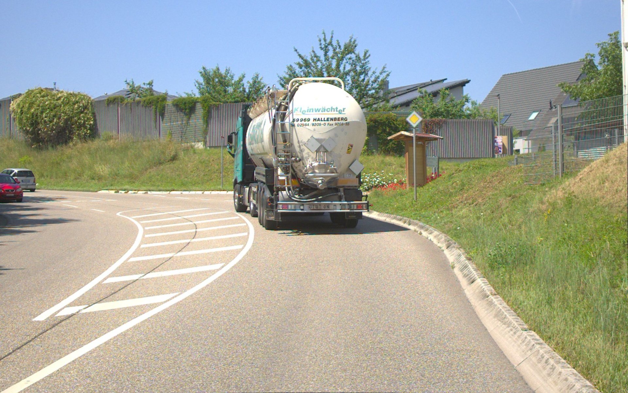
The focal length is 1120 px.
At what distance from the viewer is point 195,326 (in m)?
11.7

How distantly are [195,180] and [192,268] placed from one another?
53341 millimetres

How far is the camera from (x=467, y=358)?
9.80 meters

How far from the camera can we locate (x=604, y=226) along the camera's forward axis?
14528 millimetres

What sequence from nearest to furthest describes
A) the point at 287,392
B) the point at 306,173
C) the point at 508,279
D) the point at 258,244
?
the point at 287,392
the point at 508,279
the point at 258,244
the point at 306,173

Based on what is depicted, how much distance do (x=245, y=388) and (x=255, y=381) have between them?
27 cm

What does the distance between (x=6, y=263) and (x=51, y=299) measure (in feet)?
20.3

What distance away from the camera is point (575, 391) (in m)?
7.66

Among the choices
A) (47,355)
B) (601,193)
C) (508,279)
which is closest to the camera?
(47,355)

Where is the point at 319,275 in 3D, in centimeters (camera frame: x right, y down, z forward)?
(12, 130, 1778)

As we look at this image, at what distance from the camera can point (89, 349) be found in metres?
10.1

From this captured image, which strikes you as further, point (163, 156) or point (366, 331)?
point (163, 156)

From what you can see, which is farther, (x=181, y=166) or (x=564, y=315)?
(x=181, y=166)

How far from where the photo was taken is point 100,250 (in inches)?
934

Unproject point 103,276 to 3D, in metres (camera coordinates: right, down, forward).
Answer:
(-3.27, 1.31, 17.59)

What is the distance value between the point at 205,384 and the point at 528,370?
2.60m

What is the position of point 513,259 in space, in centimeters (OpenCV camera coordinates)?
(271, 90, 1508)

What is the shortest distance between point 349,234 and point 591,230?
13792 millimetres

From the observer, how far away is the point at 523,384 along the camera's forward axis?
28.1 ft

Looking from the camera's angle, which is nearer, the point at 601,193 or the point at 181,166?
the point at 601,193

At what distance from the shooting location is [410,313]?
13.0 m

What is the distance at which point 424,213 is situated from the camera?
109ft

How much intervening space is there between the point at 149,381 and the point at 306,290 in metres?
7.05
